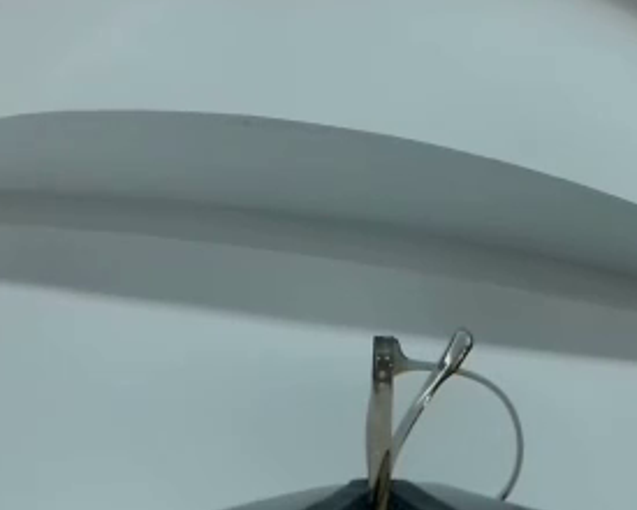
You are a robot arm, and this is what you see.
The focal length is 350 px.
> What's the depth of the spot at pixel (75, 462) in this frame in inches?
12.5 inches
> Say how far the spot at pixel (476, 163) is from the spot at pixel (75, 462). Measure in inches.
21.5 inches
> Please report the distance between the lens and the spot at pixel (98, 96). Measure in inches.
14.5 inches
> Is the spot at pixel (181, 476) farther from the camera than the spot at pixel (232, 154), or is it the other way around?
the spot at pixel (232, 154)
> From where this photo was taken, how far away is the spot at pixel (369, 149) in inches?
14.1 inches
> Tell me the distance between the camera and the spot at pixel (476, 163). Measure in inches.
13.5 inches
